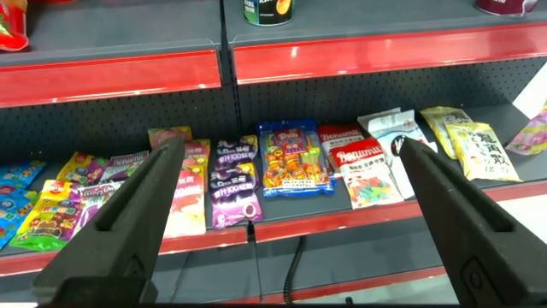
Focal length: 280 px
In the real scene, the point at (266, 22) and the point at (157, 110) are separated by 470 mm, point to point.
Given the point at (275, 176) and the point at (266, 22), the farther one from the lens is the point at (275, 176).
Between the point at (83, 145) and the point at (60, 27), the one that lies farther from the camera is the point at (83, 145).
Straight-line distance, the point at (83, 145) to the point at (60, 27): 489 mm.
